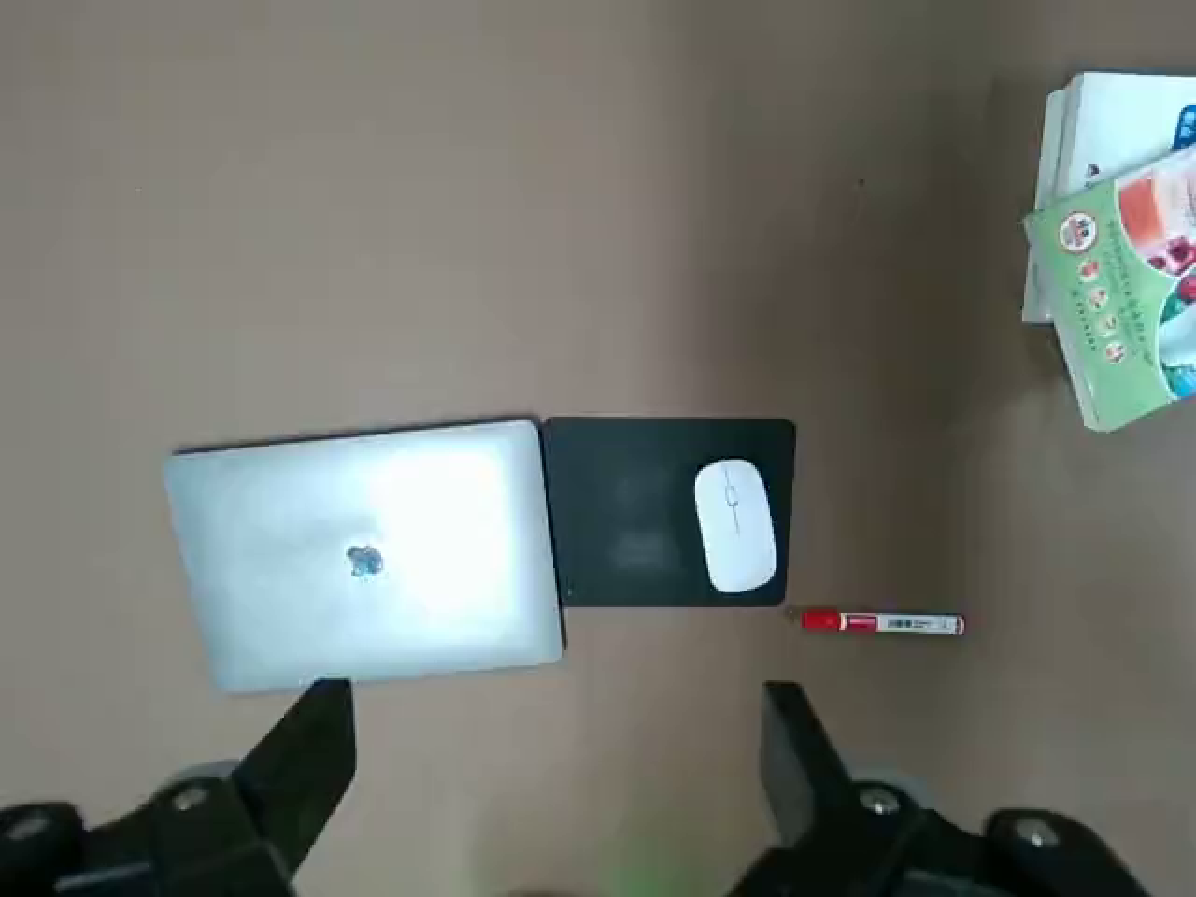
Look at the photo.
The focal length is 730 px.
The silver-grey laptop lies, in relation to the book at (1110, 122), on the left side of it in the image.
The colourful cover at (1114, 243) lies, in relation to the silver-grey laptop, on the right side of it in the image.
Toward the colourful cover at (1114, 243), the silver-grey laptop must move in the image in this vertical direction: up.
